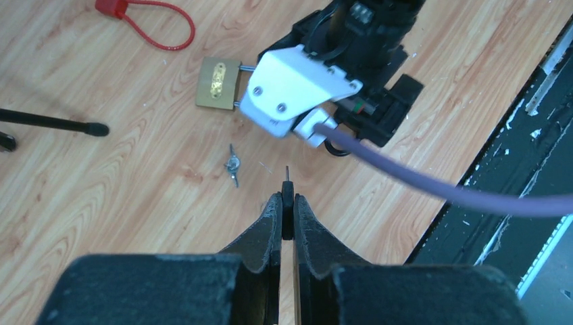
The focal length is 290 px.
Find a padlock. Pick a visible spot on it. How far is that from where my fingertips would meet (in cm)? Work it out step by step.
Where the fingertips would meet: at (288, 199), depth ≈ 14.9 cm
Padlock: at (217, 82), depth ≈ 37.6 cm
Forward = object depth - fingertip depth = 37.6 - 14.9 = 22.7 cm
Right of the fingertips ≈ -9.4 cm
Down from the fingertips ≈ -12.3 cm
Straight-line distance = √(forward² + right² + down²) = √(22.7² + (-9.4)² + (-12.3)²) = 27.5 cm
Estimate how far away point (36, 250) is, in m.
0.384
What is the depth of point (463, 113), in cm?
37.5
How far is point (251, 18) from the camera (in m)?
0.399
